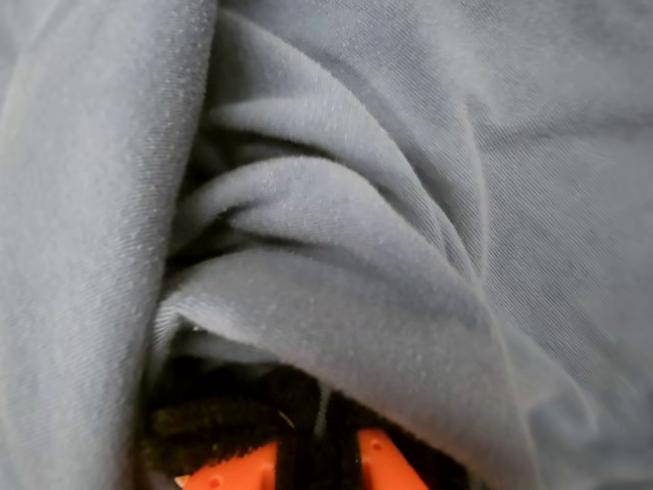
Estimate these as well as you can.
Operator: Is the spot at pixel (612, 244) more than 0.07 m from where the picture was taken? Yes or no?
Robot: yes
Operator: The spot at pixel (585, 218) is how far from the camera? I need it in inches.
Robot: 3.9 in
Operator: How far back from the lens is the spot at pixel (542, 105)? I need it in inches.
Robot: 3.8 in
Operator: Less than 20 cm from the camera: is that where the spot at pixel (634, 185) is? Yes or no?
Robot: yes
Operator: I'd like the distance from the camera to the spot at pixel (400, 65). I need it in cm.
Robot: 9.6 cm
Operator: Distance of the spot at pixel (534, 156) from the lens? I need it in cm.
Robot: 10.0 cm
